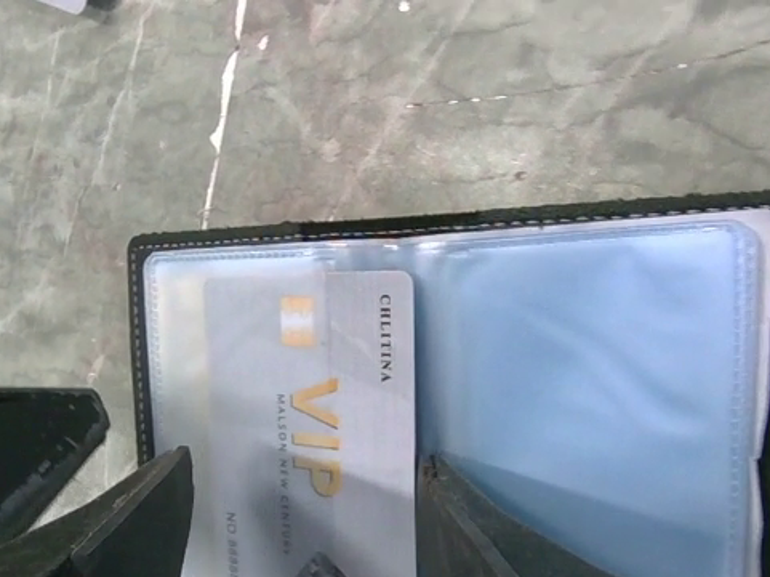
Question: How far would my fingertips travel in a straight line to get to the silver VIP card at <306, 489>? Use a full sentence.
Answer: The silver VIP card at <306, 489> sits 15 mm from the gripper's fingertips.

